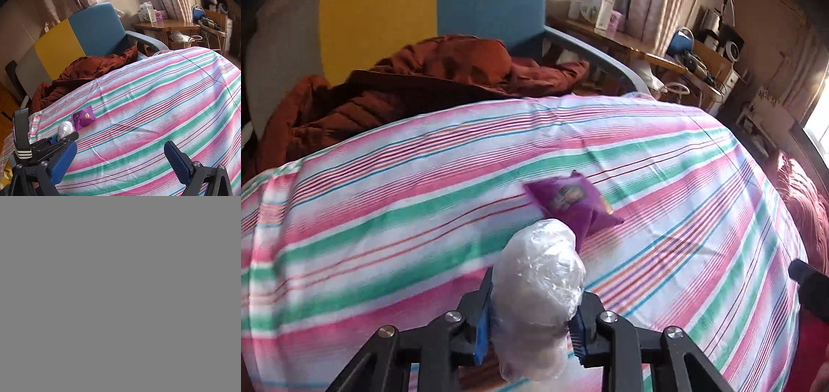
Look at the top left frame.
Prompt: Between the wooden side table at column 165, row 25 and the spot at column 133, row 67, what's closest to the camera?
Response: The spot at column 133, row 67 is nearer.

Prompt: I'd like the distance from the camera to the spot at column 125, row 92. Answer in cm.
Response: Close to 28.0 cm.

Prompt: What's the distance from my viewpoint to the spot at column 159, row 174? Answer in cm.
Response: It's about 12.9 cm away.

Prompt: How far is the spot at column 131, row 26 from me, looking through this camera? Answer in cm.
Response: 97.5 cm, roughly.

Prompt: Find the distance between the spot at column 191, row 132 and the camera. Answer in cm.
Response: Looks like 15.8 cm.

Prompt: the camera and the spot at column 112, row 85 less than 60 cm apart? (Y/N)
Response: Y.

